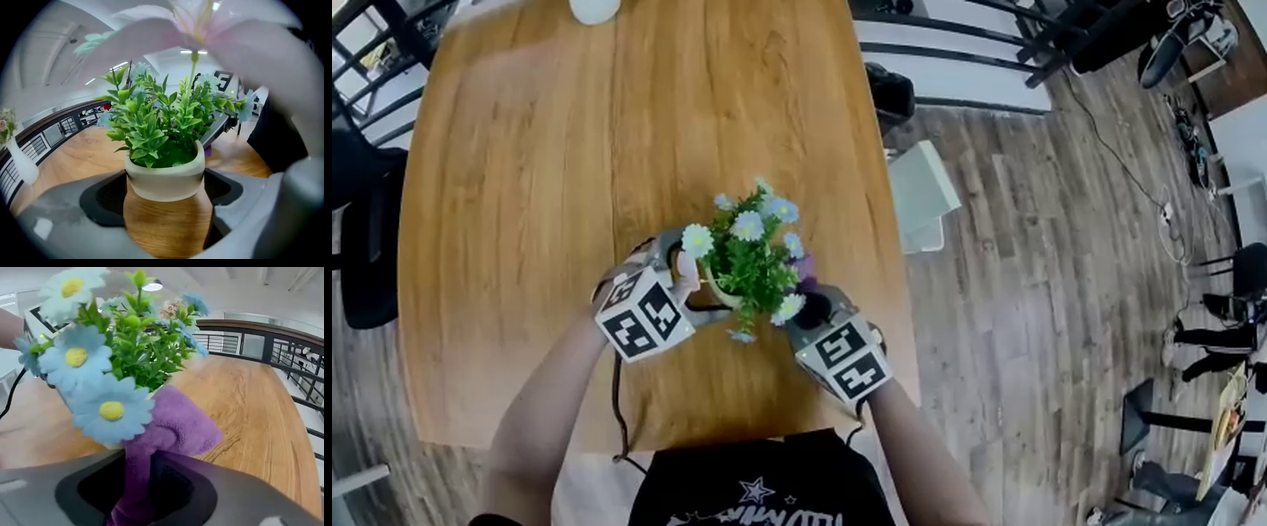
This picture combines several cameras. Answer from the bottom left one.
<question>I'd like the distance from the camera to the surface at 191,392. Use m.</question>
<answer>0.287</answer>
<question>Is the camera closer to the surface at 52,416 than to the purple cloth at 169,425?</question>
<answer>no</answer>
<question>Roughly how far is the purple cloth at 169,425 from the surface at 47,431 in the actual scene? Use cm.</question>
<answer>22.0</answer>
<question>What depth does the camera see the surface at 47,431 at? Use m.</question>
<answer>0.150</answer>
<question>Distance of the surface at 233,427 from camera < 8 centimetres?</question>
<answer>no</answer>
